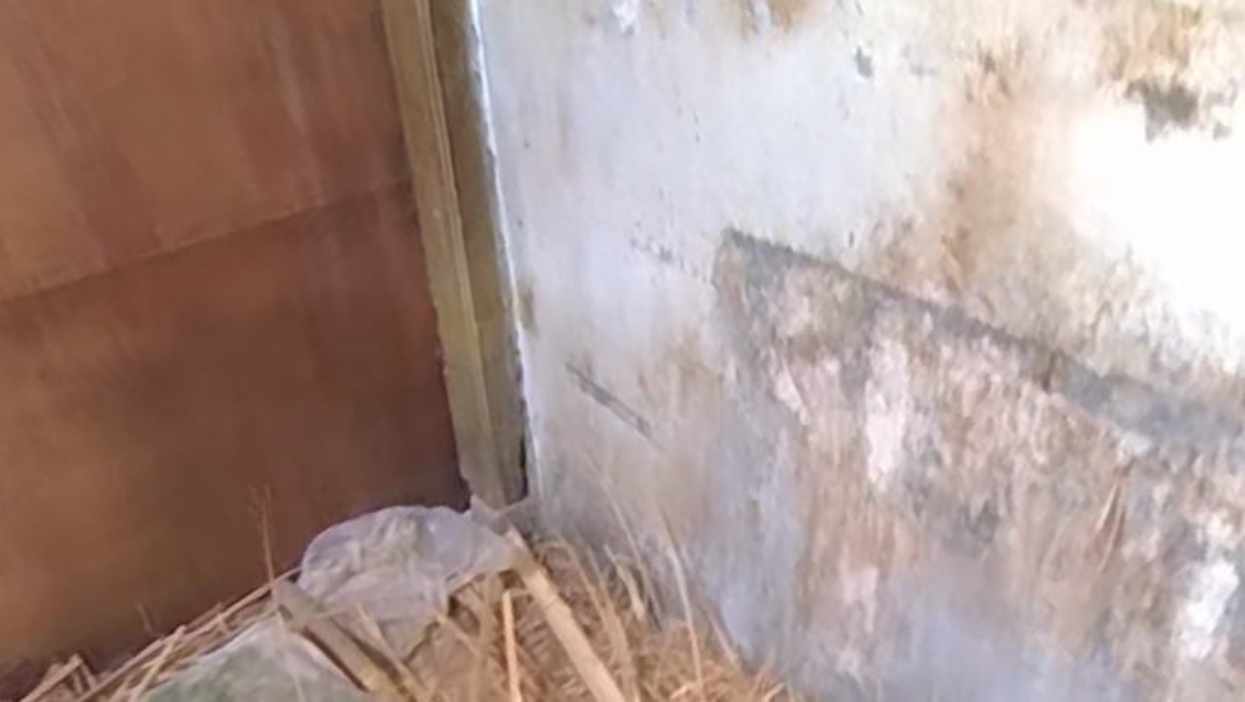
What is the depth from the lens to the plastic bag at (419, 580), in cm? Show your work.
Edges: (356, 635), (495, 516)
Physical size across the view ~ 24.3 cm
Apparent size = sqrt((495 - 356)**2 + (635 - 516)**2) = 183 px
Focal length ~ 980 px
Depth = focal length * physical size / apparent size = 980 * 24.3 / 183 = 130.1 cm
